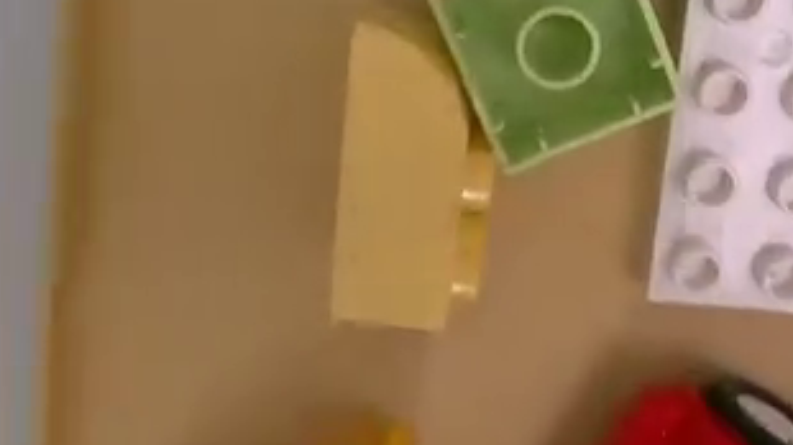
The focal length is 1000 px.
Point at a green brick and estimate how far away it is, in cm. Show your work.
Location: (553, 37)
Opposite edges: (467, 83), (650, 11)
Size in the image = sqrt((650 - 467)^2 + (83 - 11)^2) = 197 px
True size ≈ 3.2 cm
Distance from the camera = focal length * true size / size in the image = 1000 * 3.2 / 197 = 16.2 cm
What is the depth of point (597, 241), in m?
0.20
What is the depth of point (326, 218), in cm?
19.7
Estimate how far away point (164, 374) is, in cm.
20.8
